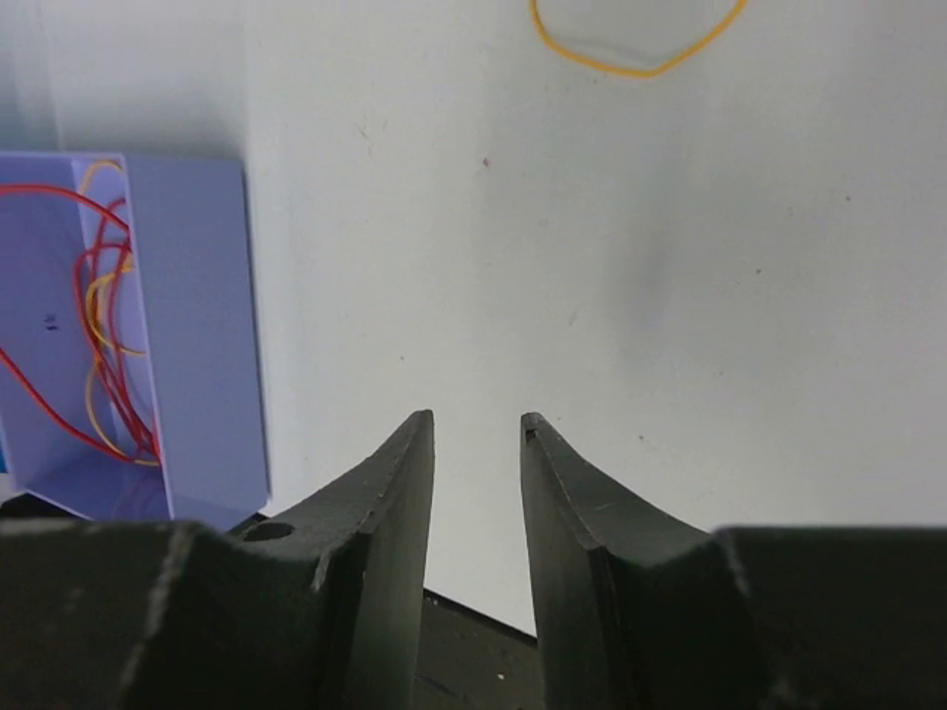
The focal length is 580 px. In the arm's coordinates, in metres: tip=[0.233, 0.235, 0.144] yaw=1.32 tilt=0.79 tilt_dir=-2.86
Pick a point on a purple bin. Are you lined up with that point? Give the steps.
Purple bin: pixel (185, 299)
Going straight down, the gripper lands at: (610, 337)
Error right in the image ≈ -0.213 m
Error up in the image ≈ 0.014 m
Image right, in the arm's axes = (cos(yaw), sin(yaw)) = (cos(1.32), sin(1.32)) = (0.248, 0.969)
Image up, in the arm's axes = (-sin(yaw), cos(yaw)) = (-0.969, 0.248)
Move = error right × image right + error up × image up = -0.213 × (0.248, 0.969) + 0.014 × (-0.969, 0.248) = (-0.066, -0.203) m
Goal = tip + move = (0.233, 0.235) + (-0.066, -0.203) = (0.167, 0.032) m
Distance to move = √((-0.066)² + (-0.203)²) = 0.213 m
Lined up (within 0.02 m)? 0.213 ≥ 0.02, so no
